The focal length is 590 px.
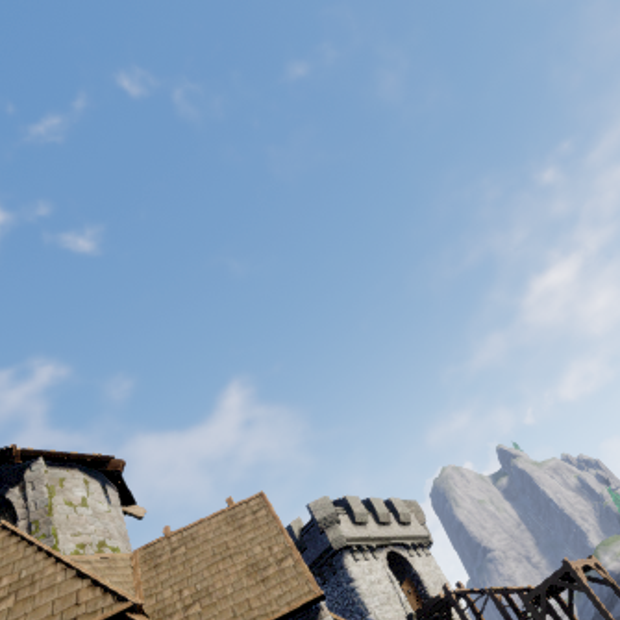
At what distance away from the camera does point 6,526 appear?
10212mm

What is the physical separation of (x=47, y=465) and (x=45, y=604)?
6.40 m

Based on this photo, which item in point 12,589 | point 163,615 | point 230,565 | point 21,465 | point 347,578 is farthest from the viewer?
point 347,578

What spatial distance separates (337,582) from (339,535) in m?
2.57

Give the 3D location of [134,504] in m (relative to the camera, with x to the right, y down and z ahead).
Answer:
(-4.88, 5.47, 16.66)

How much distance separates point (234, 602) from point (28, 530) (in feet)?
16.4

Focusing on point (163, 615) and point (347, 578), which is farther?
point (347, 578)

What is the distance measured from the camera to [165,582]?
11695mm

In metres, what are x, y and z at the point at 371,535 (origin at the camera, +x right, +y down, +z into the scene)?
(3.89, 14.57, 38.29)

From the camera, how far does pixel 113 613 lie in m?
7.33

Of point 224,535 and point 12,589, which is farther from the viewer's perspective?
point 224,535

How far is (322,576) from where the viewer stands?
3633cm

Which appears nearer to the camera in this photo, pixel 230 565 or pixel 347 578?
pixel 230 565

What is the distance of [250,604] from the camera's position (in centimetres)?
1049

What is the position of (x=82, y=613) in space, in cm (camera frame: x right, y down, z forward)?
(-286, 384, 758)

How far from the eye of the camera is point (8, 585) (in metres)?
8.62

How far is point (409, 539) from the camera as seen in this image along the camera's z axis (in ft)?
135

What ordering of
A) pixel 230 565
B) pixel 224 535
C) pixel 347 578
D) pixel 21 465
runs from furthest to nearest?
pixel 347 578, pixel 21 465, pixel 224 535, pixel 230 565

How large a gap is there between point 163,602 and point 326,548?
26.9 m

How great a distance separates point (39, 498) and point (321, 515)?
26096mm

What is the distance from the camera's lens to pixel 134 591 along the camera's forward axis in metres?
11.7

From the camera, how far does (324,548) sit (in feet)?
119

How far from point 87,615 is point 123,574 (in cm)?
499
